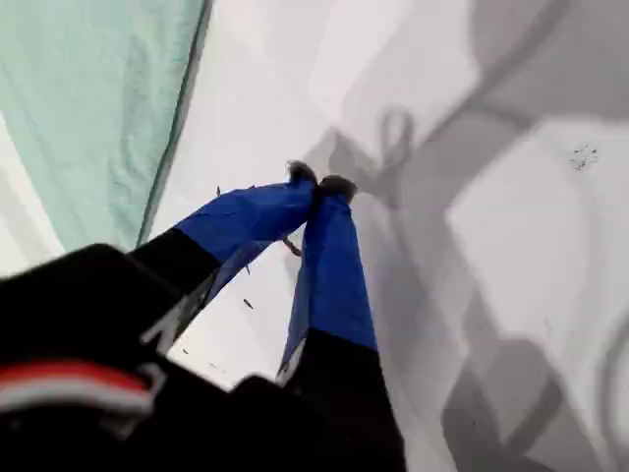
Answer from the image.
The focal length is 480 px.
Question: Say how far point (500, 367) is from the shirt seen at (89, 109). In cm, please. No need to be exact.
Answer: 25 centimetres

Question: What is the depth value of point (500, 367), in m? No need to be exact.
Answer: 0.17 metres

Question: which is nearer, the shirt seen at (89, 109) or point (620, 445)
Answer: point (620, 445)

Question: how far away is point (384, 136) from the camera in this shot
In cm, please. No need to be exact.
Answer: 18 centimetres

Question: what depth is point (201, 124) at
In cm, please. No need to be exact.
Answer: 23 centimetres

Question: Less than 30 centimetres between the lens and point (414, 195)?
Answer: yep

